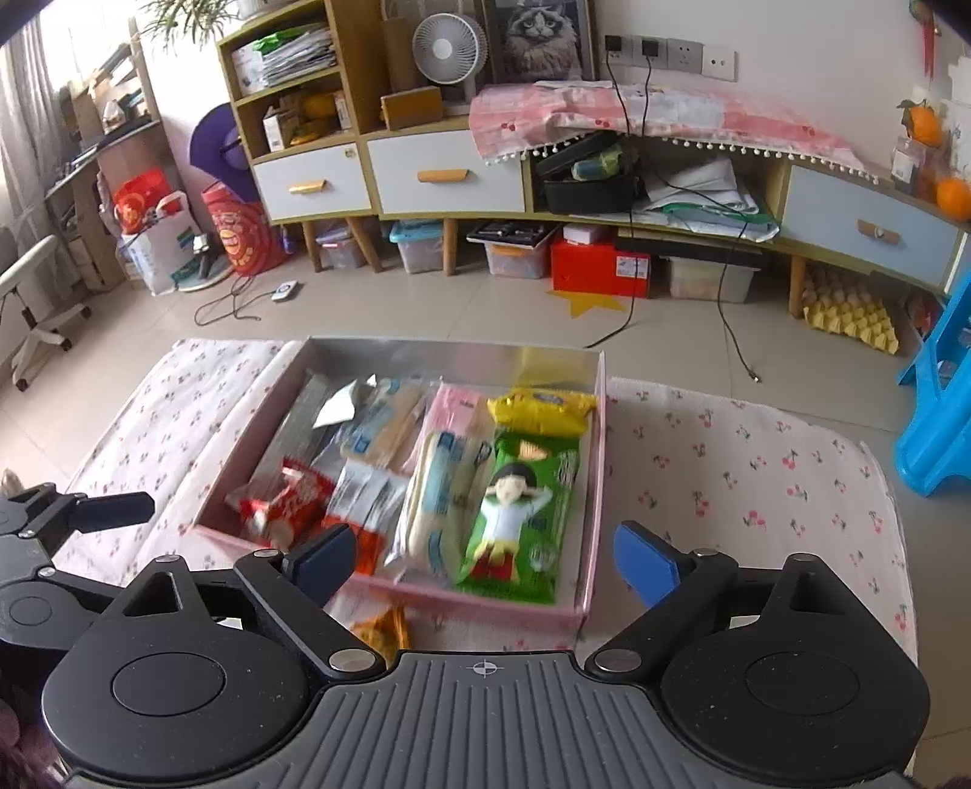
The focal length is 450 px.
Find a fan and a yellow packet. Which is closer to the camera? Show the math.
Fan: at (449, 50), depth ≈ 76.7 cm
Yellow packet: at (534, 412), depth ≈ 27.9 cm
Comparison: 27.9 < 76.7
Closer to the camera: yellow packet
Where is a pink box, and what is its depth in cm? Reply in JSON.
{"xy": [483, 365], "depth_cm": 35.7}
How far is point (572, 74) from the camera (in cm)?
84.6
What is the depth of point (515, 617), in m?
0.217
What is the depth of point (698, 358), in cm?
84.1
